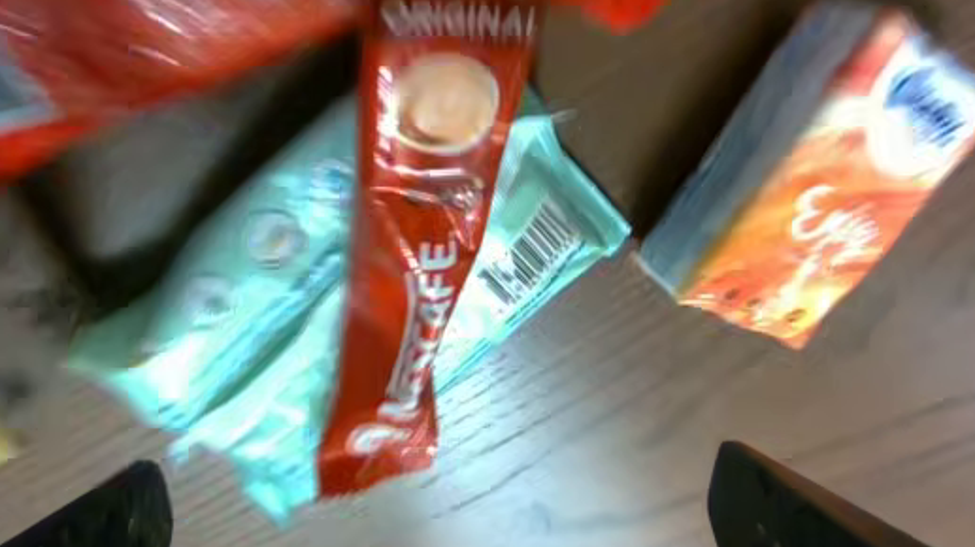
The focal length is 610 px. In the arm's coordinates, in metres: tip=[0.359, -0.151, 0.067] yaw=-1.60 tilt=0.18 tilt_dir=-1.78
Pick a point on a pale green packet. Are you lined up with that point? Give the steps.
Pale green packet: at (557, 227)
Spot straight below the gripper: (389, 355)
Gap right in the picture: about 0.043 m
Gap up in the picture: about 0.020 m
Picture right, in the arm's axes = (cos(yaw), sin(yaw)) = (cos(-1.60), sin(-1.60)) = (-0.029, -1.000)
Picture up, in the arm's axes = (-sin(yaw), cos(yaw)) = (1.000, -0.029)
Move = gap right * picture right + gap up * picture up = 0.043 * (-0.029, -1.000) + 0.020 * (1.000, -0.029) = (0.019, -0.044) m
Target = tip + move = (0.359, -0.151) + (0.019, -0.044) = (0.378, -0.195) m
Length of the move = sqrt(0.019^2 + (-0.044)^2) = 0.048 m
Lined up (within 0.02 m)? 0.048 >= 0.02, so no
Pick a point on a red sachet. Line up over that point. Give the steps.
Red sachet: at (453, 17)
Spot straight below the gripper: (389, 355)
Gap right in the picture: about 0.011 m
Gap up in the picture: about 0.067 m
Picture right, in the arm's axes = (cos(yaw), sin(yaw)) = (cos(-1.60), sin(-1.60)) = (-0.029, -1.000)
Picture up, in the arm's axes = (-sin(yaw), cos(yaw)) = (1.000, -0.029)
Move = gap right * picture right + gap up * picture up = 0.011 * (-0.029, -1.000) + 0.067 * (1.000, -0.029) = (0.067, -0.013) m
Target = tip + move = (0.359, -0.151) + (0.067, -0.013) = (0.426, -0.164) m
Length of the move = sqrt(0.067^2 + (-0.013)^2) = 0.068 m
Lined up before the move (within 0.02 m)? 0.068 >= 0.02, so no
